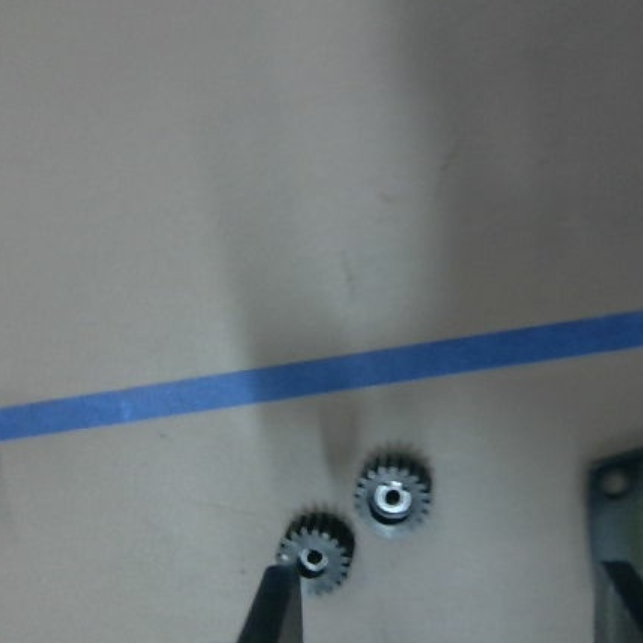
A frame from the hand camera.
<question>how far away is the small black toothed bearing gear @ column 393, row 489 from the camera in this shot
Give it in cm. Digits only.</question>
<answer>20</answer>
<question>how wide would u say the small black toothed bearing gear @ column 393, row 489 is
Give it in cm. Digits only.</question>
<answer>2</answer>
